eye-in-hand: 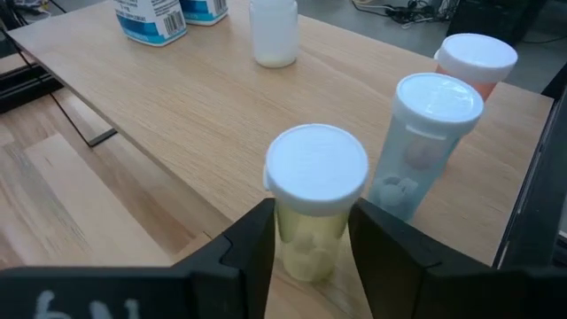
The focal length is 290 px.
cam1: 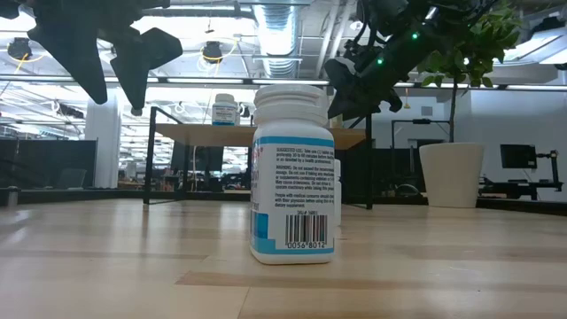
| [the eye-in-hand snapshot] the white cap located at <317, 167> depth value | 8.6 centimeters |
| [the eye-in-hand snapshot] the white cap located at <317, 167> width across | 3.0 centimeters |
